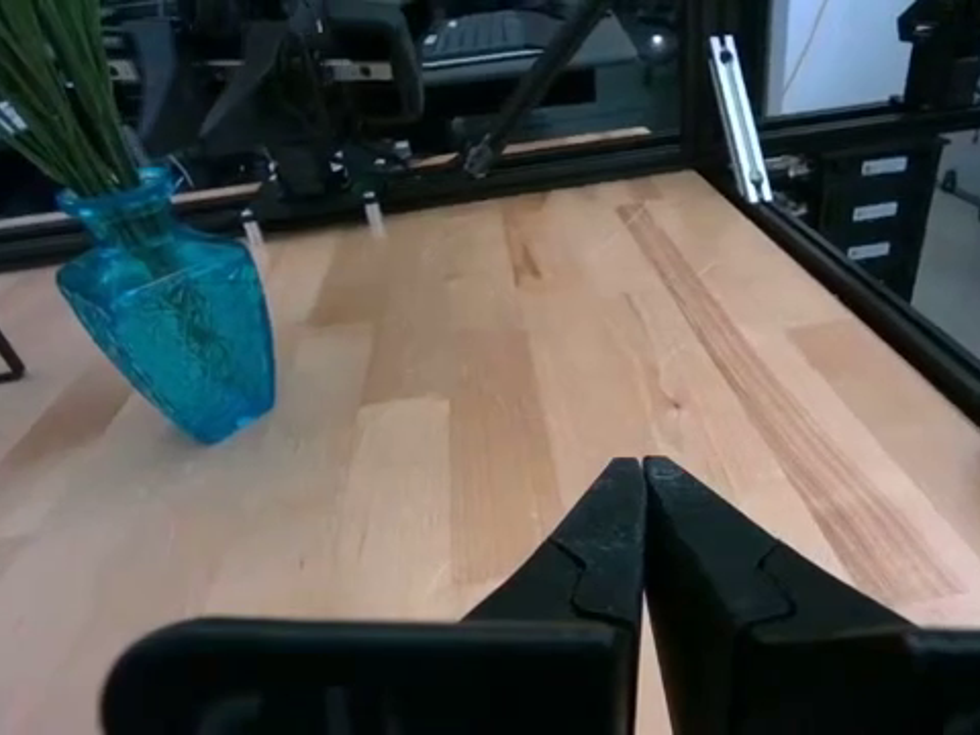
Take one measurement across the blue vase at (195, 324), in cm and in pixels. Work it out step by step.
Real size ≈ 13.1 cm
Edge pixels: (82, 198), (271, 408)
Size in the image = √((271 - 82)² + (408 - 198)²) = 283 px
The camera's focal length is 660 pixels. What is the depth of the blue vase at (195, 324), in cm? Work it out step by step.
Depth = focal length × real size / size in the image = 660 × 13.1 / 283 = 30.6 cm
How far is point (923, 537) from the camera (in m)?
0.247
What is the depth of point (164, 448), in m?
0.343
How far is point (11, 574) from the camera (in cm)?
27.7
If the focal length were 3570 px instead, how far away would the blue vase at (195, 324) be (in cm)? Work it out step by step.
Depth = focal length × real size / size in the image = 3570 × 13.1 / 283 = 165.3 cm
